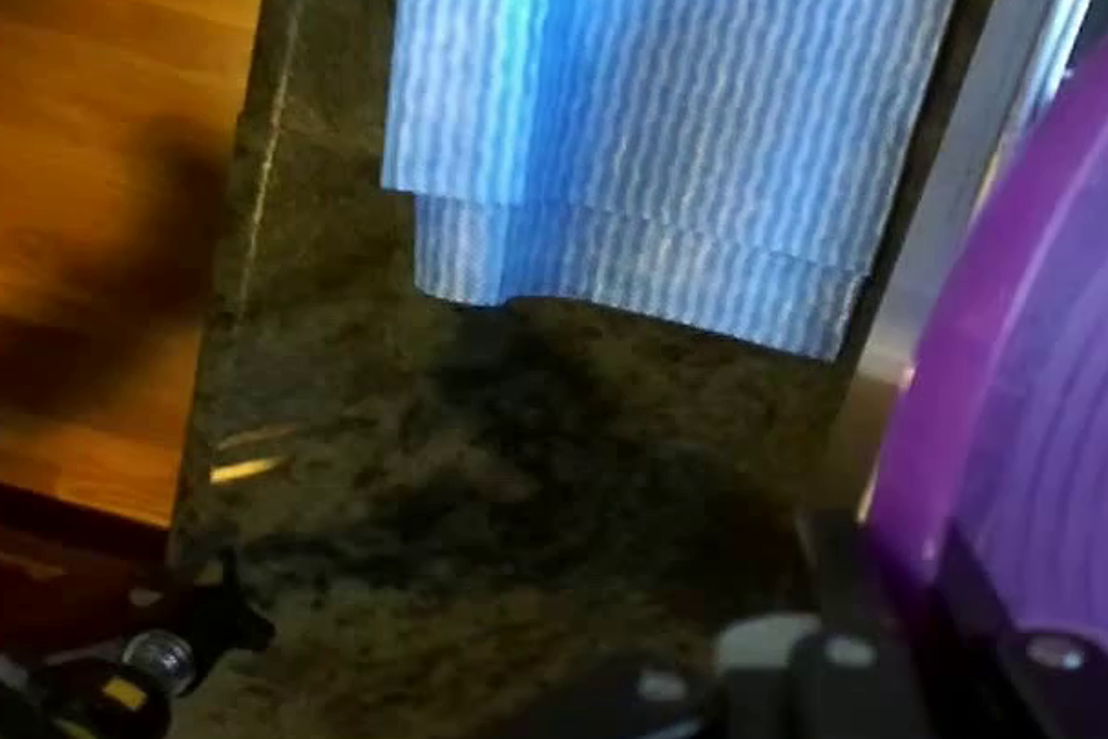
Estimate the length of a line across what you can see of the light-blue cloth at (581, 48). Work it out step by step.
True span ≈ 16.5 cm
Opposite edges: (398, 21), (919, 100)
Apparent span = sqrt((919 - 398)^2 + (100 - 21)^2) = 527 px
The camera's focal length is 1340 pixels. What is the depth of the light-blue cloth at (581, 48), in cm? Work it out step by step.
Distance = focal length * true span / apparent span = 1340 * 16.5 / 527 = 42.0 cm
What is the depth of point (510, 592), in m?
0.500
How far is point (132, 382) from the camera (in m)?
1.456
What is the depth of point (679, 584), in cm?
49.5
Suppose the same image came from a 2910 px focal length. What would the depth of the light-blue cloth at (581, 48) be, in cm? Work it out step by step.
Distance = focal length * true span / apparent span = 2910 * 16.5 / 527 = 91.1 cm
